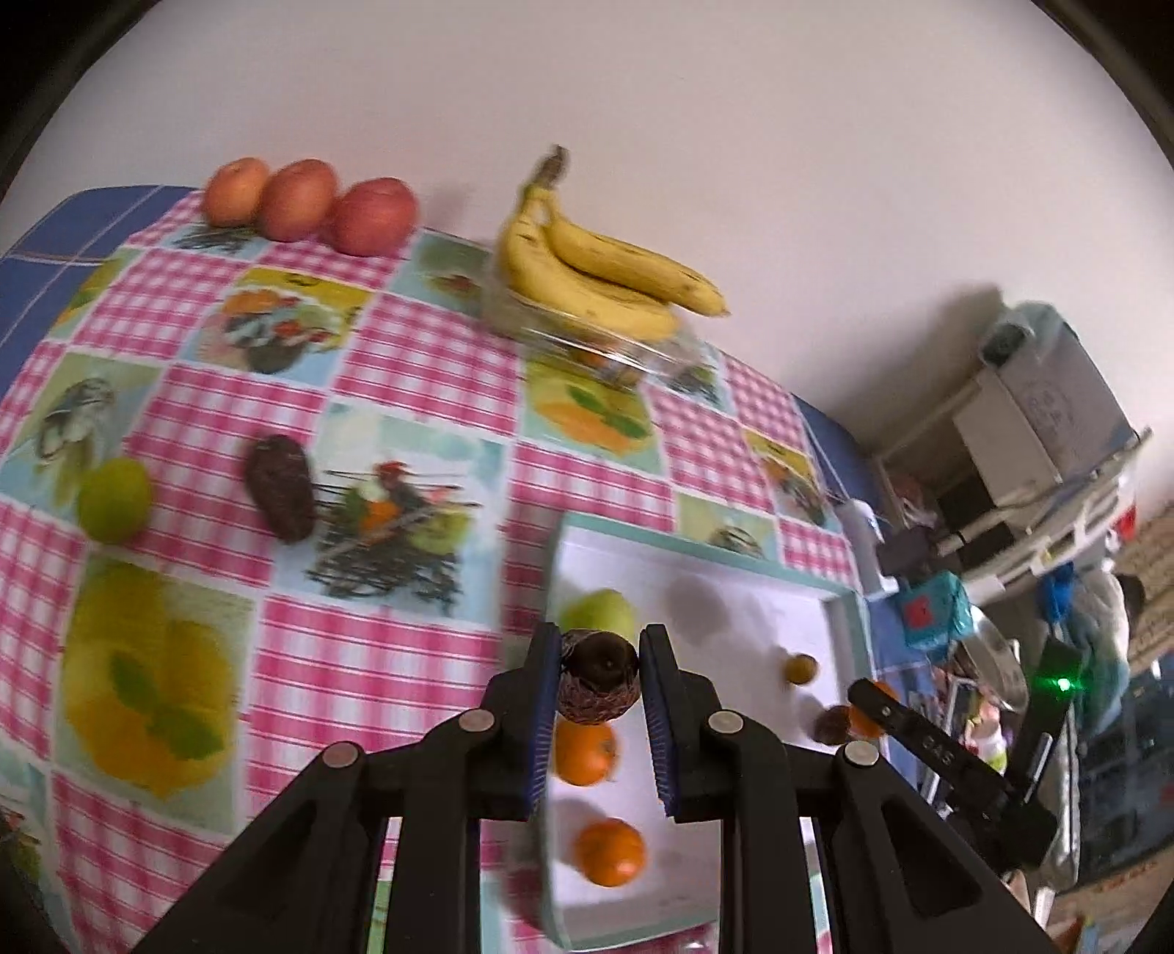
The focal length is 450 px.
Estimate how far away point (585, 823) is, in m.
0.188
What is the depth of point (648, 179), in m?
0.338
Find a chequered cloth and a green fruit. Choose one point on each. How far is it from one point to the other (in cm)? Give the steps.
Chequered cloth: pixel (425, 359), depth: about 27.5 cm
Green fruit: pixel (605, 607), depth: about 21.5 cm
Offset in the image plane: about 19.1 cm
Depth offset = 27.5 - 21.5 = 6.0 cm
Distance = sqrt(offset in the image plane^2 + depth offset^2) = sqrt(19.1^2 + 6.0^2) = 20.0 cm
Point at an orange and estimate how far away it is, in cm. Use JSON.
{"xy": [609, 849], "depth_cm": 16.1}
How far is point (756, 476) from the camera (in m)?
0.397
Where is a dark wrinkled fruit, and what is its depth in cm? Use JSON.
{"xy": [279, 485], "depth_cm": 17.1}
